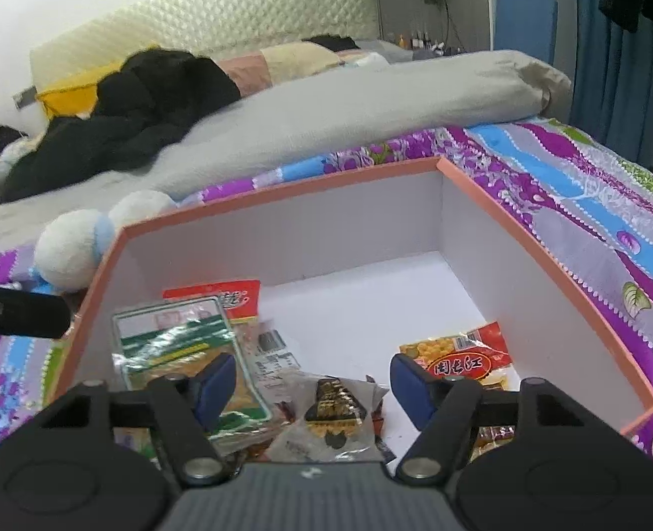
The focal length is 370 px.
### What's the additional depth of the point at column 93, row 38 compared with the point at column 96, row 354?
105.9 centimeters

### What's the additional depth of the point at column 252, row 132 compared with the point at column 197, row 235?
28.8 centimeters

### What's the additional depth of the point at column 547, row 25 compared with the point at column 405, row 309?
75.0 centimeters

